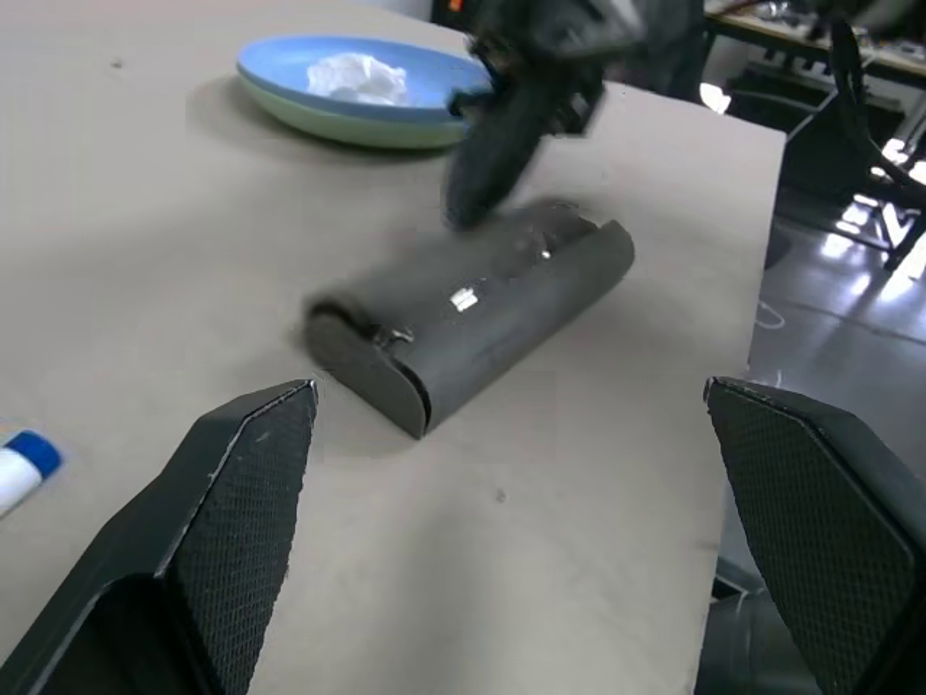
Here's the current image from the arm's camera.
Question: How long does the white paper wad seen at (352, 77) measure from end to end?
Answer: About 6.2 cm

